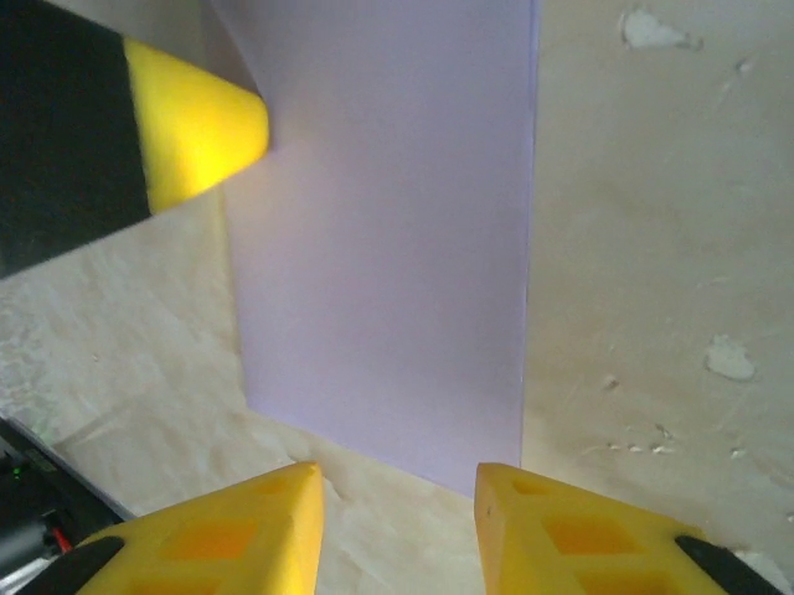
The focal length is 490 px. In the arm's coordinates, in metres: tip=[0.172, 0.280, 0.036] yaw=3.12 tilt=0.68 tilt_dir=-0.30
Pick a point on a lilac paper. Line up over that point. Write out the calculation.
Lilac paper: at (379, 226)
Where the gripper would land: (472, 427)
Error right in the image: about -0.027 m
Error up in the image: about 0.044 m
Image right, in the arm's axes = (cos(yaw), sin(yaw)) = (cos(3.12), sin(3.12)) = (-1.000, 0.022)
Image up, in the arm's axes = (-sin(yaw), cos(yaw)) = (-0.022, -1.000)
Move = error right * image right + error up * image up = -0.027 * (-1.000, 0.022) + 0.044 * (-0.022, -1.000) = (0.026, -0.045) m
Target = tip + move = (0.172, 0.280) + (0.026, -0.045) = (0.198, 0.235) m
Length of the move = sqrt(0.026^2 + (-0.045)^2) = 0.052 m
Lined up before moving (within 0.02 m)? 0.052 >= 0.02, so no
